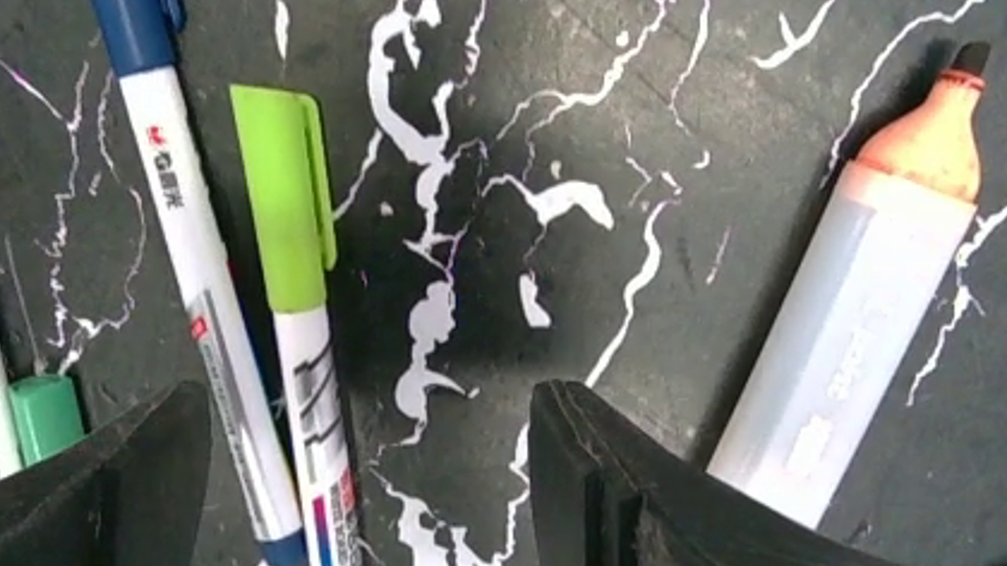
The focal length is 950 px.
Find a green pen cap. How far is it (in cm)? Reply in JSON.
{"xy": [276, 123], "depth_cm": 16.5}
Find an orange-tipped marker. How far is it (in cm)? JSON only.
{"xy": [900, 209], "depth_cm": 16.2}
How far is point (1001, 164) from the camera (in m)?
0.173
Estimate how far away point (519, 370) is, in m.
0.187
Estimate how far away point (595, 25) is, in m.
0.169
